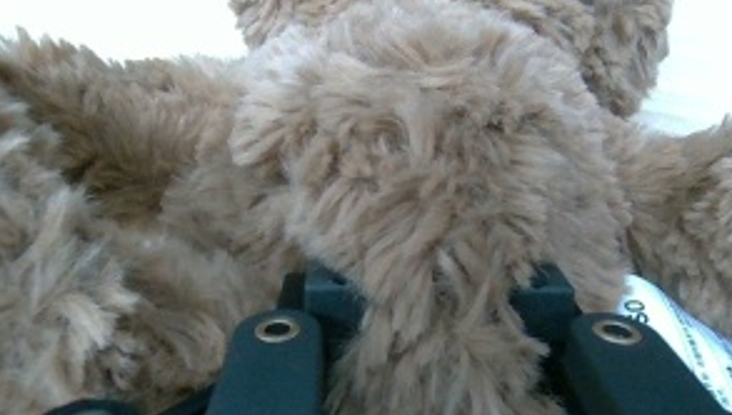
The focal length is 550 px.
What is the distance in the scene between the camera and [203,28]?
1.115 ft

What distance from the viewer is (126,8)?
1.200ft

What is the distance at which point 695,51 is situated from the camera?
273 millimetres

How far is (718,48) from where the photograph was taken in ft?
0.89

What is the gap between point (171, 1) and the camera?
36.3 cm

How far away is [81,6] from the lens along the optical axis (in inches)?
14.82

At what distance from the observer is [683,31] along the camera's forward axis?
0.28 m

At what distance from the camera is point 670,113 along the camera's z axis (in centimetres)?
25.4

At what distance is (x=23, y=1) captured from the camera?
0.39 metres
